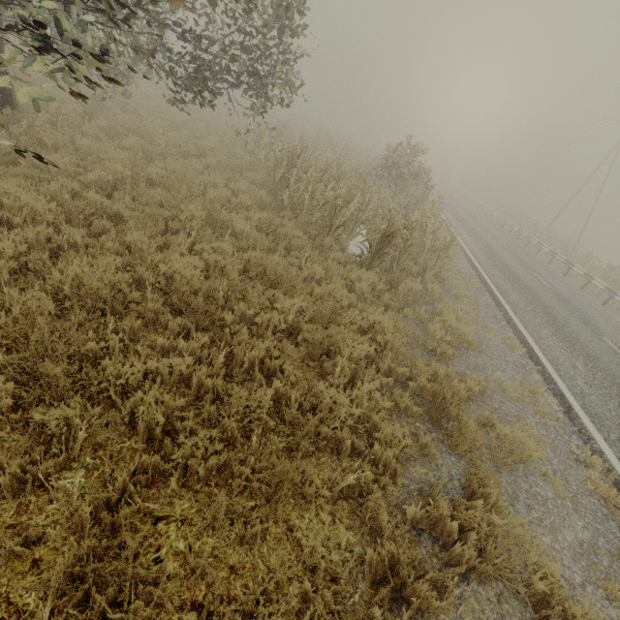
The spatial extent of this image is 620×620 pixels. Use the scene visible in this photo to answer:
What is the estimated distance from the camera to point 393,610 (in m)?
2.62

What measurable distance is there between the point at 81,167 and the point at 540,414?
11.3 m

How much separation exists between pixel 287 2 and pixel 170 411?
1050 cm

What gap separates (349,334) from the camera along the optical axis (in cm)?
527

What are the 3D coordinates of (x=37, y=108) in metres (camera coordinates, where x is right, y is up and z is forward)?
(-3.02, 2.22, 3.43)

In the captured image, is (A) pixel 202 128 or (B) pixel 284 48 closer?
(B) pixel 284 48

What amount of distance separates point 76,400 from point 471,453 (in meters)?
4.44

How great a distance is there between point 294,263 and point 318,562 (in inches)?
223

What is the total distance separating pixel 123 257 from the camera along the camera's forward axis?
16.1ft

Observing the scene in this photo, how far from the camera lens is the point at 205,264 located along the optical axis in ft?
18.8

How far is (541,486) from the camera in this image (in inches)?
166

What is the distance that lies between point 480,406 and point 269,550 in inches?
162

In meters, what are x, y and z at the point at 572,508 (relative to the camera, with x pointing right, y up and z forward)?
(3.47, -2.62, 4.11)

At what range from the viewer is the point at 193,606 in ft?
7.53

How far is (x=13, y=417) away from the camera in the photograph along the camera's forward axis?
8.41ft

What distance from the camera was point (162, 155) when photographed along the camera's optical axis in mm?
10242

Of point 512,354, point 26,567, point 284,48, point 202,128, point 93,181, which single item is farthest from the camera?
point 202,128

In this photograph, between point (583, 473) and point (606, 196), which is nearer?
point (583, 473)

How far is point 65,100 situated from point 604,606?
57.6 ft

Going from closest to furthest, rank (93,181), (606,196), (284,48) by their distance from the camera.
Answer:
(93,181)
(284,48)
(606,196)

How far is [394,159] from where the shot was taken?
17.0m
